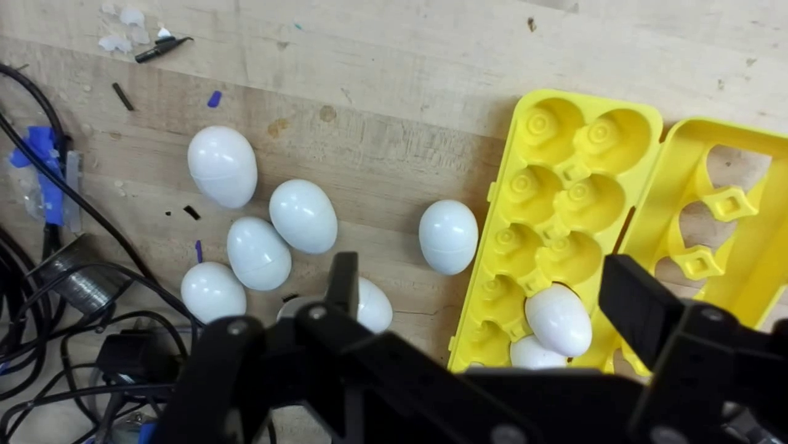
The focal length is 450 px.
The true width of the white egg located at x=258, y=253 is 6.0 centimetres.
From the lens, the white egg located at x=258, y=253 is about 34.2 centimetres away.
